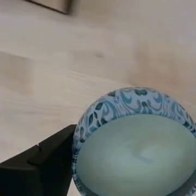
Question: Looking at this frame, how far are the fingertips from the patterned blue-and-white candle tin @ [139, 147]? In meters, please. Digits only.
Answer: 0.033

